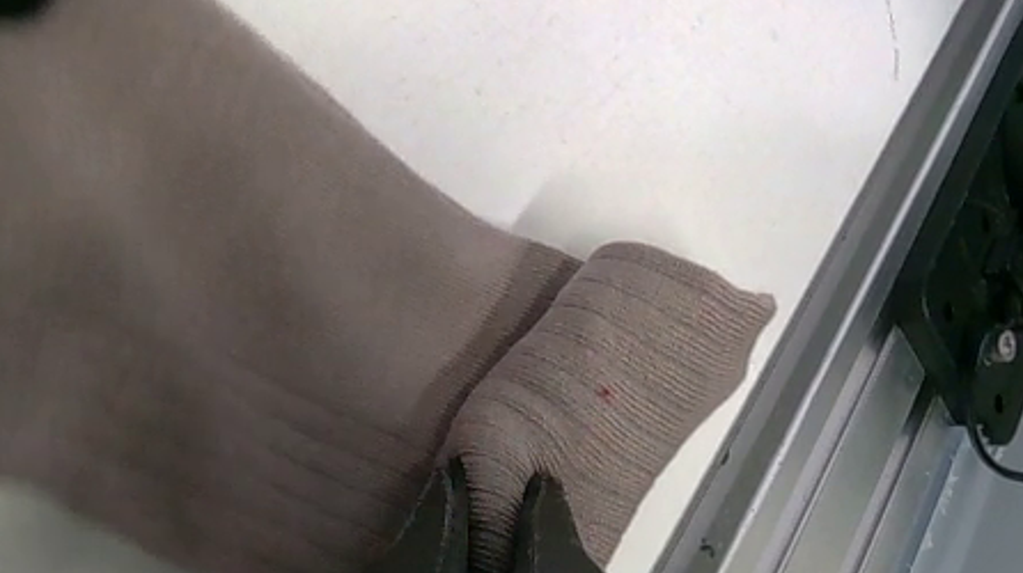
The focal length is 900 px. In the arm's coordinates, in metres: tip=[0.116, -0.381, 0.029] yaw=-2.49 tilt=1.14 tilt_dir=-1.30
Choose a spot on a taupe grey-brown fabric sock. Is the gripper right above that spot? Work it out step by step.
Taupe grey-brown fabric sock: pixel (125, 276)
Where the gripper would land: (440, 492)
Gap right in the image ≈ -0.058 m
Gap up in the image ≈ 0.029 m
Image right, in the arm's axes = (cos(yaw), sin(yaw)) = (cos(-2.49), sin(-2.49)) = (-0.795, -0.606)
Image up, in the arm's axes = (-sin(yaw), cos(yaw)) = (0.606, -0.795)
Move = gap right * image right + gap up * image up = -0.058 * (-0.795, -0.606) + 0.029 * (0.606, -0.795) = (0.064, 0.012) m
Goal = tip + move = (0.116, -0.381) + (0.064, 0.012) = (0.180, -0.369) m
Distance to move = sqrt(0.064^2 + 0.012^2) = 0.065 m
Lined up (within 0.02 m)? 0.065 >= 0.02, so no
